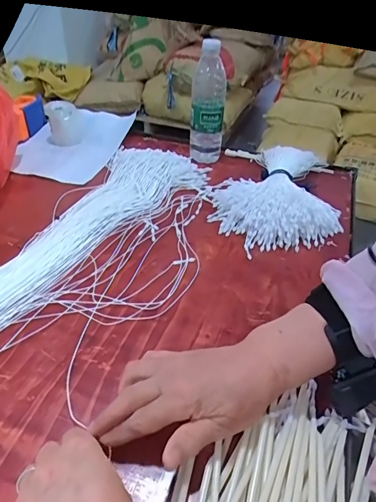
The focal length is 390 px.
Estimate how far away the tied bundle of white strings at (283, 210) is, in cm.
65.4
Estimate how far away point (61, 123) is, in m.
0.815
